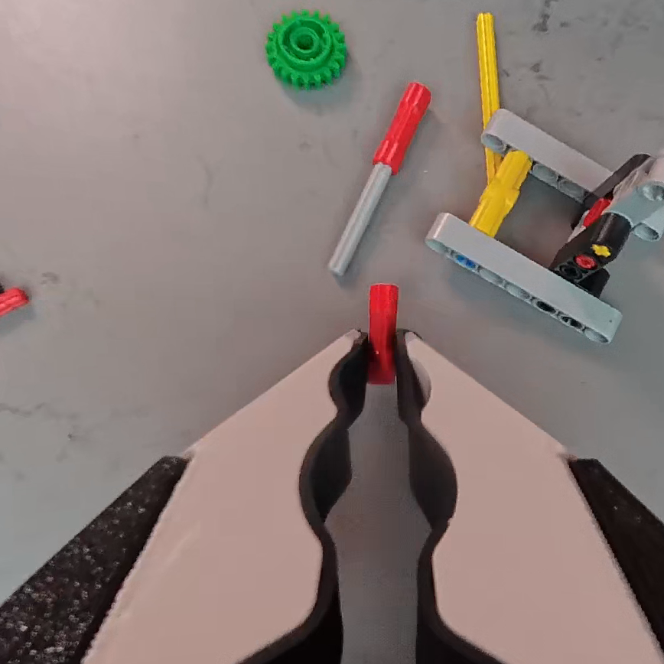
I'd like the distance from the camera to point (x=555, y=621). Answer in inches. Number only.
2.6

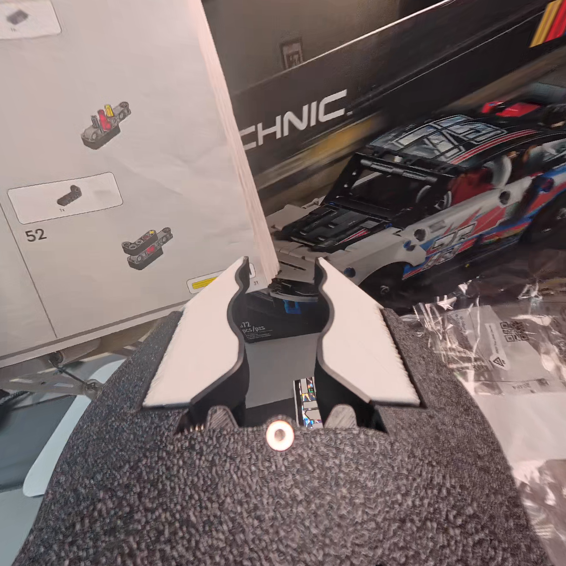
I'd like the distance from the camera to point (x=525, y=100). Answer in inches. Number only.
5.9

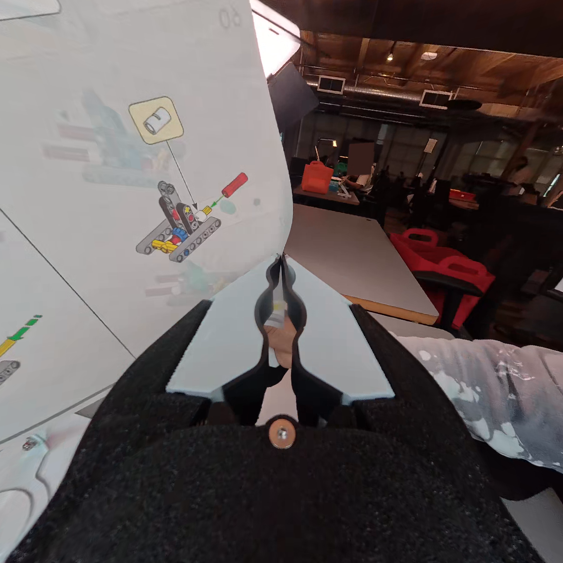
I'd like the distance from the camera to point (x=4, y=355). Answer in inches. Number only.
4.2

